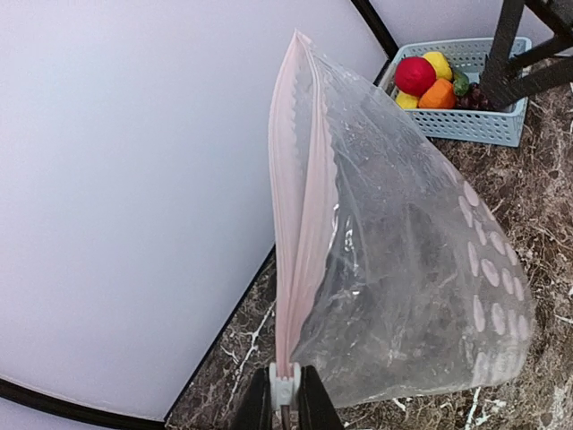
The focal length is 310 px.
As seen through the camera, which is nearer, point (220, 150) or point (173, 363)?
point (220, 150)

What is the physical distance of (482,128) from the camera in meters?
0.402

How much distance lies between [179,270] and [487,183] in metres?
0.572

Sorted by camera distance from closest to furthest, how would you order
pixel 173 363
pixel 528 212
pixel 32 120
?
pixel 528 212 → pixel 32 120 → pixel 173 363

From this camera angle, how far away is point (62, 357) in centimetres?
46.7

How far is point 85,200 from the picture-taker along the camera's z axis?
452 mm

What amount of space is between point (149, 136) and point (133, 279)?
0.267 metres

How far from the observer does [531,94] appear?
10.5 centimetres

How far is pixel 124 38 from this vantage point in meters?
0.419

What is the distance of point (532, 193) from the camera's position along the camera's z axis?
0.339 m

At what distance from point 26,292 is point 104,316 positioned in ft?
0.532

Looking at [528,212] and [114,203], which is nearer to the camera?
[528,212]

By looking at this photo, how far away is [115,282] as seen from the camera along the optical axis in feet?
1.673

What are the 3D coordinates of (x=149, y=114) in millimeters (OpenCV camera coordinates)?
(-225, -177, 481)

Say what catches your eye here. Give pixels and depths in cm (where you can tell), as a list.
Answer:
- light-blue basket (474, 124): 40.5 cm
- pink zipper (291, 223)

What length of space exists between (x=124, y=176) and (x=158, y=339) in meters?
0.343

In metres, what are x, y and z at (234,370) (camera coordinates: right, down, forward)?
(-0.088, 0.304, 0.551)

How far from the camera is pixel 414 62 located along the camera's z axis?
47.4cm
